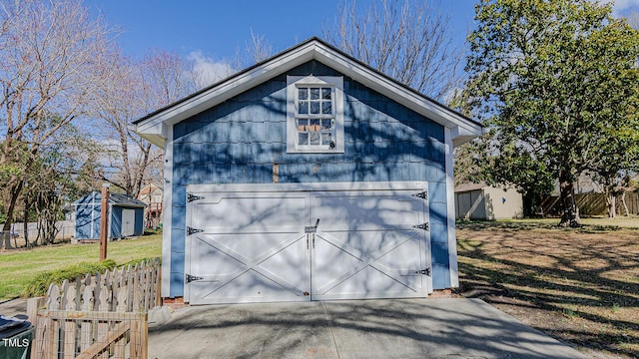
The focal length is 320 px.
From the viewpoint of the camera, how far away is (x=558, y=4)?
13.7 metres

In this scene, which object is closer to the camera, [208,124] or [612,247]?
[208,124]

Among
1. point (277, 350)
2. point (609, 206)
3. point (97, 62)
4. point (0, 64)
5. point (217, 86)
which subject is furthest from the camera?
point (609, 206)

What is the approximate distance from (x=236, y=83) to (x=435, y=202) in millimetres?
4346

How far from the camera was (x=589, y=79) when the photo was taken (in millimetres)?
13141

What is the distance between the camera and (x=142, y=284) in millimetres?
4832

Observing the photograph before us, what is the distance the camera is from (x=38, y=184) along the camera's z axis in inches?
712

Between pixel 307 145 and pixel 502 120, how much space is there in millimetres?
12641

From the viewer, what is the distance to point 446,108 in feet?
19.6

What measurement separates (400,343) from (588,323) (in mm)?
2869

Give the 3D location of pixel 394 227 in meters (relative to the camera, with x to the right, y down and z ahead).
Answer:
(1.43, 0.92, 6.07)

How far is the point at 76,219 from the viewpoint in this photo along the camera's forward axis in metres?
19.0

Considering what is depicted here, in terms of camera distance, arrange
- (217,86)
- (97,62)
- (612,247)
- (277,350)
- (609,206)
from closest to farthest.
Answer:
(277,350) < (217,86) < (612,247) < (97,62) < (609,206)

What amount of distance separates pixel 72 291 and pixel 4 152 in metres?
17.6

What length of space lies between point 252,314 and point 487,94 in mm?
15126

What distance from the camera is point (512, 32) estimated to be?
14789 millimetres

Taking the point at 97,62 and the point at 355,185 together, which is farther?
the point at 97,62

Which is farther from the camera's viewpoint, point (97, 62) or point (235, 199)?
point (97, 62)

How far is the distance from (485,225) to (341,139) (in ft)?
53.6

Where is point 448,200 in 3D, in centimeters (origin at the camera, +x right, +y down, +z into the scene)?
(248, 41, 612)

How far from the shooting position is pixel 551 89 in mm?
13648

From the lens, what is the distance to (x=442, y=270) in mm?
5996

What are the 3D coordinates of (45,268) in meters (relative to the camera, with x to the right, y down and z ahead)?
(-8.46, 2.76, 9.85)
